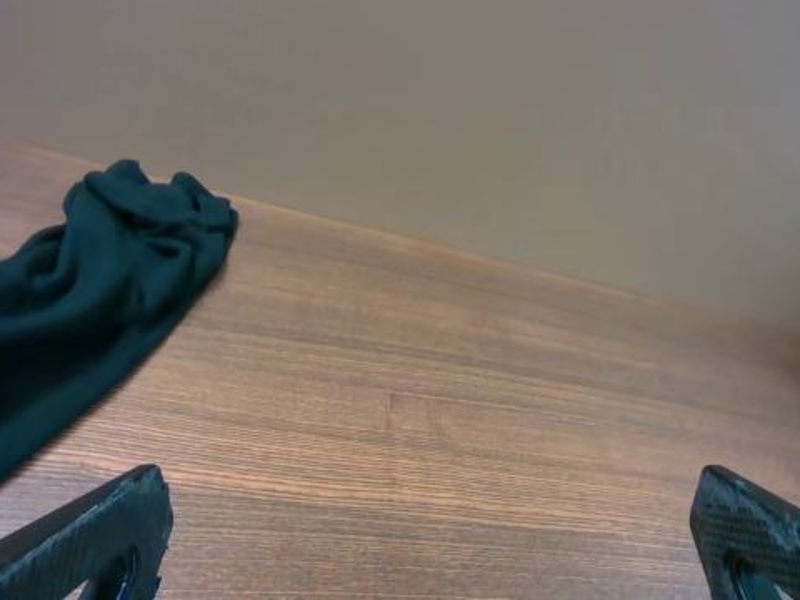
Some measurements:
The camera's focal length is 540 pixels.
For alignment with the black fabric seen at [32, 327], what lateral step should the arm take?
Answer: 21.1 cm to the left
The black fabric seen at [32, 327]: how far in front of the fingers, along the direction the hand points?
Answer: 17.5 cm
